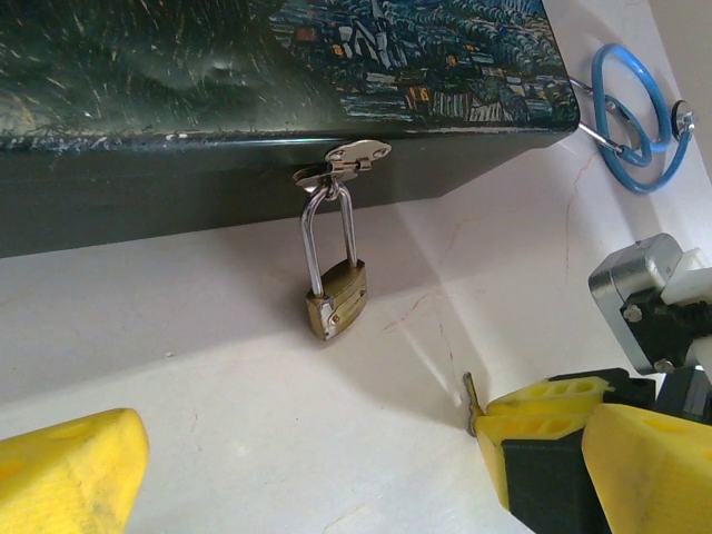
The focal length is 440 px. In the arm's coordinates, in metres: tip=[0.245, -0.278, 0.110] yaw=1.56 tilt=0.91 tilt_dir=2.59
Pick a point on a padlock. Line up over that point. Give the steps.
Padlock: pixel (336, 298)
Going straight down, the gripper lands at: (232, 416)
Offset right in the image ~ 0.032 m
Offset up in the image ~ 0.045 m
Image right, in the arm's axes = (cos(yaw), sin(yaw)) = (cos(1.56), sin(1.56)) = (0.011, 1.000)
Image up, in the arm's axes = (-sin(yaw), cos(yaw)) = (-1.000, 0.011)
Move = offset right * image right + offset up * image up = 0.032 * (0.011, 1.000) + 0.045 * (-1.000, 0.011) = (-0.045, 0.032) m
New position = tip + move = (0.245, -0.278) + (-0.045, 0.032) = (0.200, -0.246) m
Distance to move = sqrt((-0.045)**2 + 0.032**2) = 0.055 m
Lined up to begin with (within 0.02 m)? 0.055 >= 0.02, so no
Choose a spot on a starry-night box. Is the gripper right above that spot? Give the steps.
Starry-night box: pixel (278, 67)
Going straight down, the gripper lands at: (232, 416)
Offset right in the image ~ -0.020 m, after correcting for the viewing angle (in raw pixels, the point is right of the landing spot)
Offset up in the image ~ 0.090 m
Image right, in the arm's axes = (cos(yaw), sin(yaw)) = (cos(1.56), sin(1.56)) = (0.011, 1.000)
Image up, in the arm's axes = (-sin(yaw), cos(yaw)) = (-1.000, 0.011)
Move = offset right * image right + offset up * image up = -0.020 * (0.011, 1.000) + 0.090 * (-1.000, 0.011) = (-0.090, -0.019) m
New position = tip + move = (0.245, -0.278) + (-0.090, -0.019) = (0.155, -0.297) m
Distance to move = sqrt((-0.090)**2 + (-0.019)**2) = 0.092 m
Lined up (within 0.02 m)? 0.092 >= 0.02, so no
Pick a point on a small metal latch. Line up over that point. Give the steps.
Small metal latch: pixel (343, 159)
Going straight down, the gripper lands at: (232, 416)
Offset right in the image ~ 0.005 m
Offset up in the image ~ 0.075 m
Image right, in the arm's axes = (cos(yaw), sin(yaw)) = (cos(1.56), sin(1.56)) = (0.011, 1.000)
Image up, in the arm's axes = (-sin(yaw), cos(yaw)) = (-1.000, 0.011)
Move = offset right * image right + offset up * image up = 0.005 * (0.011, 1.000) + 0.075 * (-1.000, 0.011) = (-0.075, 0.006) m
New position = tip + move = (0.245, -0.278) + (-0.075, 0.006) = (0.170, -0.272) m
Distance to move = sqrt((-0.075)**2 + 0.006**2) = 0.075 m
Lined up to begin with (within 0.02 m)? 0.075 >= 0.02, so no
